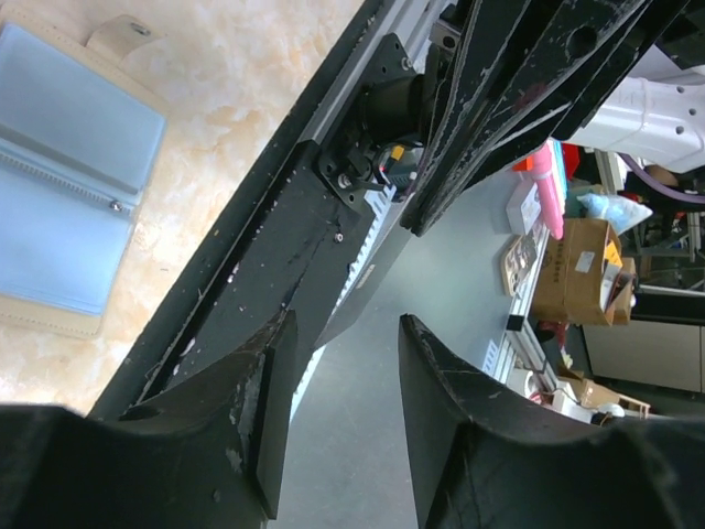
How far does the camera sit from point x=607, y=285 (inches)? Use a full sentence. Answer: The camera sees point x=607, y=285 at a depth of 115.8 in.
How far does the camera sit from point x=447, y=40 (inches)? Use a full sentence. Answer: The camera sees point x=447, y=40 at a depth of 8.3 in.
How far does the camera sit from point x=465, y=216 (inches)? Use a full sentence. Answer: The camera sees point x=465, y=216 at a depth of 26.2 in.
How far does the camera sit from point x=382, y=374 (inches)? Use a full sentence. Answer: The camera sees point x=382, y=374 at a depth of 20.6 in.
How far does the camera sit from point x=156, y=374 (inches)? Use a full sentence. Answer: The camera sees point x=156, y=374 at a depth of 12.7 in.
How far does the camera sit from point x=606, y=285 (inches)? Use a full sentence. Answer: The camera sees point x=606, y=285 at a depth of 115.8 in.
